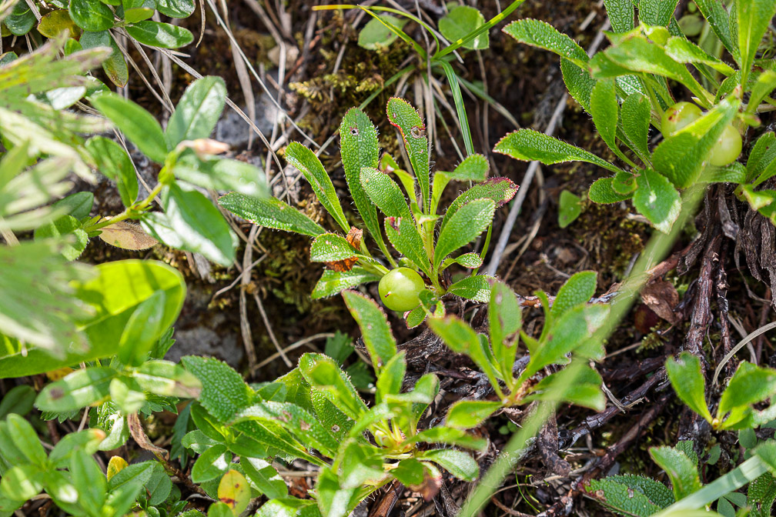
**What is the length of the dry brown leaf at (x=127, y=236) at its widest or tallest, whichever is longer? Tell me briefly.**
About 1.3 centimetres.

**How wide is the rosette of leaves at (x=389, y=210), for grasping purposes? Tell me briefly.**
Maybe 5.8 centimetres.

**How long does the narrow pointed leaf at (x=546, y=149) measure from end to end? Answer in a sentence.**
I'd guess 2.7 centimetres.

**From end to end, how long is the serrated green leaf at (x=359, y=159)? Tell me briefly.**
About 3.0 centimetres, I think.

